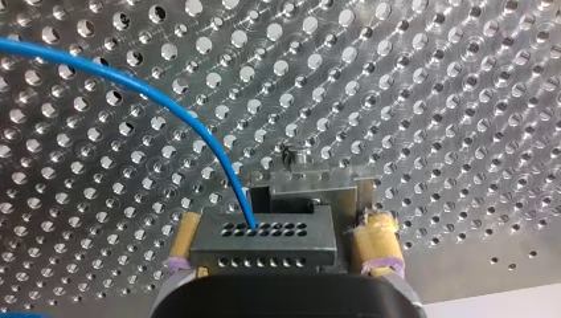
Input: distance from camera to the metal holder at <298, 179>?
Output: 131 mm
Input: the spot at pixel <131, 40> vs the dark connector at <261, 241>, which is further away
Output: the spot at pixel <131, 40>
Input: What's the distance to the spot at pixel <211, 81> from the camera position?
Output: 232 mm
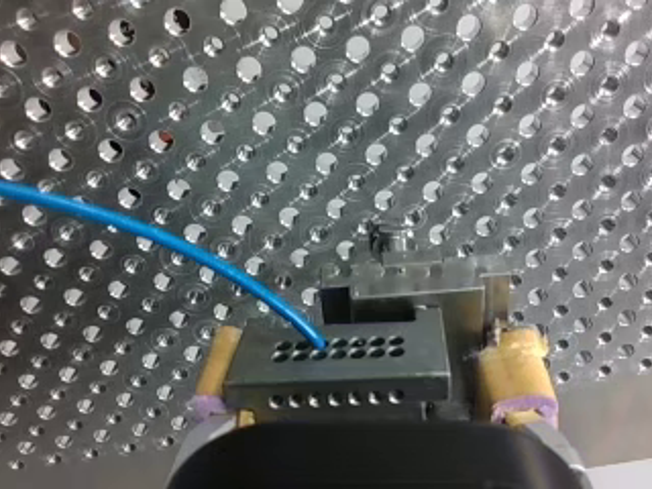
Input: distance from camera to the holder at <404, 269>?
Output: 127 mm
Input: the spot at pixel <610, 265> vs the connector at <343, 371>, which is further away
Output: the spot at pixel <610, 265>
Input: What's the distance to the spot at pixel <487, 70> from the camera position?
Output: 224 mm
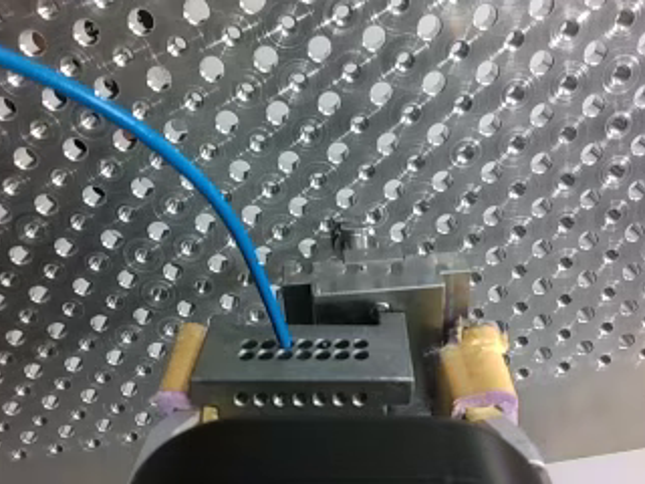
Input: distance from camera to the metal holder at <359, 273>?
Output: 127 mm
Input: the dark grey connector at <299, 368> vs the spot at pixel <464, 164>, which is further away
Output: the spot at pixel <464, 164>
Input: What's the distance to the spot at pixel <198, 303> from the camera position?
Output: 272 mm
